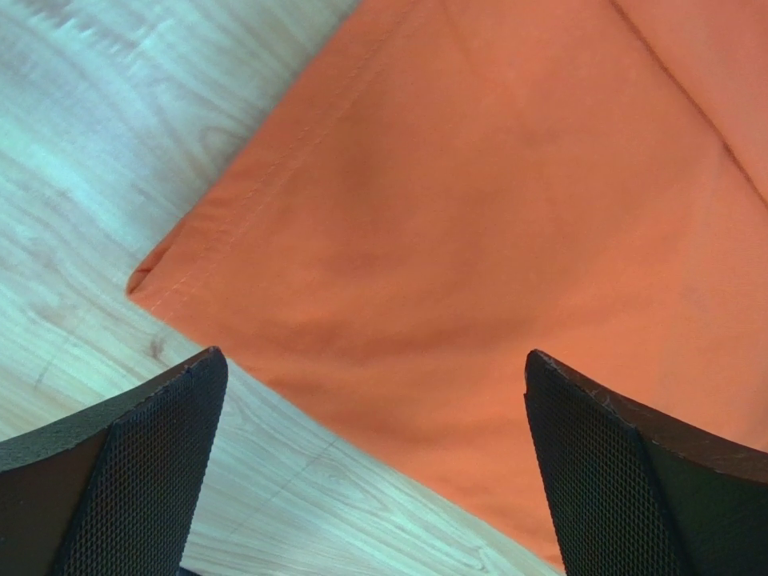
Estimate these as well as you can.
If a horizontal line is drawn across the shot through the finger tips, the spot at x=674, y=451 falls below it.
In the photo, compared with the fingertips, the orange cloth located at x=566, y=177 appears higher.
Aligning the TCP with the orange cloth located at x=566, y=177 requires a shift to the right.
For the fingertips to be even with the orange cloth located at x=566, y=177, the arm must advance 4 inches.
